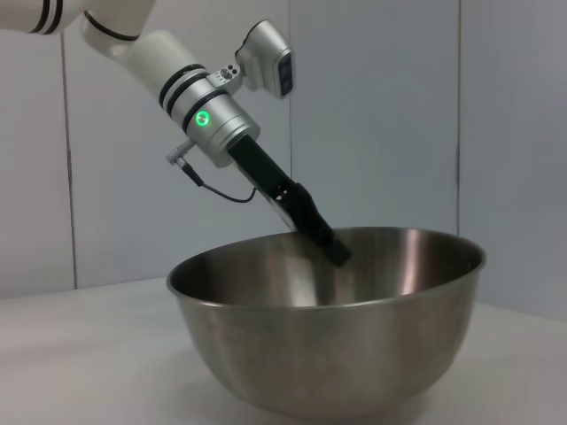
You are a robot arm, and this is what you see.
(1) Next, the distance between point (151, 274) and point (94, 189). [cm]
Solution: 16.2
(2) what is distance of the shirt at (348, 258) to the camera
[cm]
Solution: no shirt in this image
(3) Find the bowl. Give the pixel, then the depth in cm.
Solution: (337, 354), 29.0 centimeters
